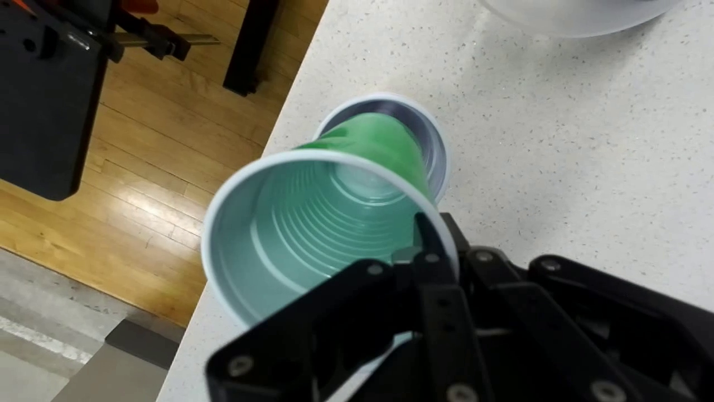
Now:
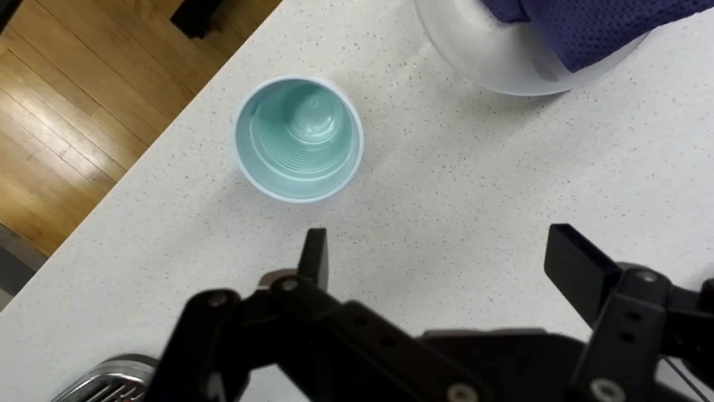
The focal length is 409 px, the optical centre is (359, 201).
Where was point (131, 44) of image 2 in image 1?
[198, 119]
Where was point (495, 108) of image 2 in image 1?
[583, 56]
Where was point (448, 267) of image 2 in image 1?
[579, 249]
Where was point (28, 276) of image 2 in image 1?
[173, 349]
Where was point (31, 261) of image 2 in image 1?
[173, 334]
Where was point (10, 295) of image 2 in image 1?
[164, 369]
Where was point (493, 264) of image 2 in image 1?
[634, 233]
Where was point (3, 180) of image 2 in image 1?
[132, 271]
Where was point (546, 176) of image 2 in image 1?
[672, 112]
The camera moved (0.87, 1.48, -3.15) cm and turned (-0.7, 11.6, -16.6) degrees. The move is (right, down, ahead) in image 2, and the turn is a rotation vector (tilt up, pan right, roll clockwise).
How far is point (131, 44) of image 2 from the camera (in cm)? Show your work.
Same point in image 1: (198, 119)
Lens distortion: small
With the camera's turn undone = (198, 119) rotated by (0.7, -11.6, 16.6) degrees = (129, 45)
Parallax in x = 129 - 131 = -2 px, too small to triangulate
Depth ~ 113.7 cm
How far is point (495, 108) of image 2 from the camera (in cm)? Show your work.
Same point in image 1: (583, 56)
Lens distortion: small
With the camera's turn undone = (583, 56) rotated by (0.7, -11.6, 16.6) degrees = (515, 117)
Parallax in x = 515 - 495 = 20 px
Pixels from centre = 515 - 359 = 156 px
Depth = (focal length * move right - pixels from centre * move ahead) / parallax = (409 * 0.87 - 156 * (-3.15)) / 20 = (355.83 - (-491.4)) / 20 = 847.23 / 20 = 42.4 cm
